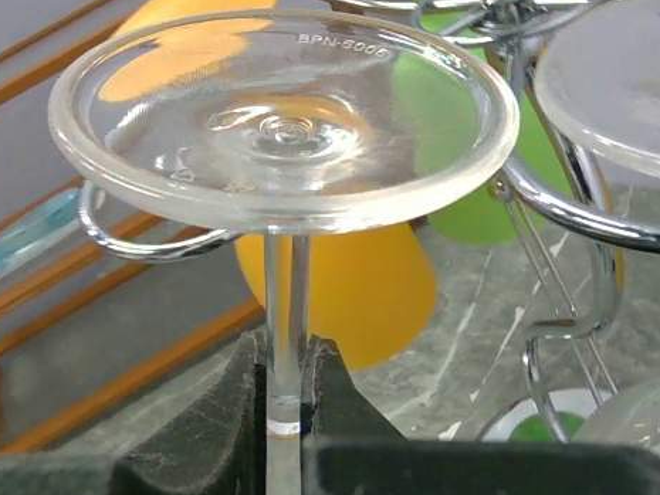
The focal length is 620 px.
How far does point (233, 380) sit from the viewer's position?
0.114m

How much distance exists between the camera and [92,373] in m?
0.601

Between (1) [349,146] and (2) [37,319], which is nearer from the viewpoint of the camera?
(1) [349,146]

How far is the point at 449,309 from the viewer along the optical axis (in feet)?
1.707

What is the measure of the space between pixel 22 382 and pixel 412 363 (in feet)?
1.359

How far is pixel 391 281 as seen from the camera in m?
0.277

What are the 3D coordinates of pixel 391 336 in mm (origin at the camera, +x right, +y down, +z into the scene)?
(29, 43, 291)

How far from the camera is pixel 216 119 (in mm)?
111

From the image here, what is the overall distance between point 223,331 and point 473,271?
23.4 cm

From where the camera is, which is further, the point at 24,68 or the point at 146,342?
the point at 146,342

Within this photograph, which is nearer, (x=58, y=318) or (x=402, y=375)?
(x=402, y=375)

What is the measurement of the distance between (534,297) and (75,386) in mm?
438

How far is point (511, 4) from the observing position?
0.559 feet

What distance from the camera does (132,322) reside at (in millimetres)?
637

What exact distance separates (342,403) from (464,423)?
36.6 cm

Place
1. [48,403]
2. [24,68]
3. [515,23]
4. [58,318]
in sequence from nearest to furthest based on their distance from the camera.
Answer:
[515,23] < [24,68] < [48,403] < [58,318]

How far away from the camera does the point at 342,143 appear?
10.6cm

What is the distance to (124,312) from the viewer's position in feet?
2.136

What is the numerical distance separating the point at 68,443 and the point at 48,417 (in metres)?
0.037

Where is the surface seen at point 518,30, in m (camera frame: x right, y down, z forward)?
(0.051, -0.059, 0.171)

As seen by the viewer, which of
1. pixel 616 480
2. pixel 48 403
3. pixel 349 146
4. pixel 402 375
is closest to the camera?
pixel 616 480

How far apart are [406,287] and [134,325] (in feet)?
1.400

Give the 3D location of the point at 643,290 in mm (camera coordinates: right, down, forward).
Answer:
(238, 33, 468)
